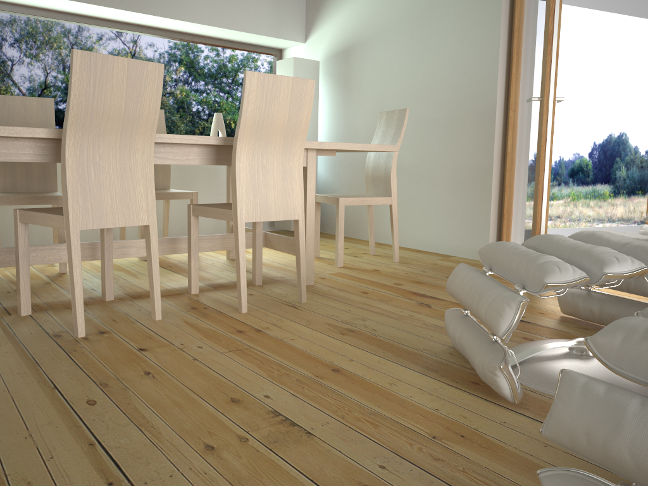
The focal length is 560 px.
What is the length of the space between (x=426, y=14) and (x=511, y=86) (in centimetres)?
93

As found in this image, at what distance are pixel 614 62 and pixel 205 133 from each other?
809 inches

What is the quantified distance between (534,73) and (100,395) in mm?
2747

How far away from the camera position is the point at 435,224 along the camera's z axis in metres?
4.19

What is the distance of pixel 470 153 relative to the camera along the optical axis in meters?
3.91

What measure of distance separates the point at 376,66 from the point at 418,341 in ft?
10.1

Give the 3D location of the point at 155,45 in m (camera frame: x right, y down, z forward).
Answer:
(-1.47, -1.58, 4.92)

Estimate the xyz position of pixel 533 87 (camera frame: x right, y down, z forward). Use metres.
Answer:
(1.18, -0.78, 3.15)

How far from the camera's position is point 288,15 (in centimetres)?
521

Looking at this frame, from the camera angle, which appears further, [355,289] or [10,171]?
[10,171]

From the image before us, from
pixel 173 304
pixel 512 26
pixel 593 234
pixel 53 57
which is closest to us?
pixel 593 234

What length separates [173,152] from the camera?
2500 millimetres

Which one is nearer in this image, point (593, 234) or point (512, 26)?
point (593, 234)

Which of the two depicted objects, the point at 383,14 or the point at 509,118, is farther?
the point at 383,14

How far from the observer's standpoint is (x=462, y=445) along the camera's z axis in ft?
4.29

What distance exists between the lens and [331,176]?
5.15m

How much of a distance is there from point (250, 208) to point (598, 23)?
2213 centimetres

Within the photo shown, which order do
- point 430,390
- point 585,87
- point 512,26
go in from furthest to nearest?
point 585,87, point 512,26, point 430,390

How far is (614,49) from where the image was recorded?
68.9 ft

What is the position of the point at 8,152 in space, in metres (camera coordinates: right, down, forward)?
(-1.20, -0.28, 2.13)

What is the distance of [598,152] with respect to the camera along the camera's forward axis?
69.8 ft

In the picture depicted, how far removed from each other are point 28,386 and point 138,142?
993 mm

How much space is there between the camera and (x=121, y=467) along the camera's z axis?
118 centimetres
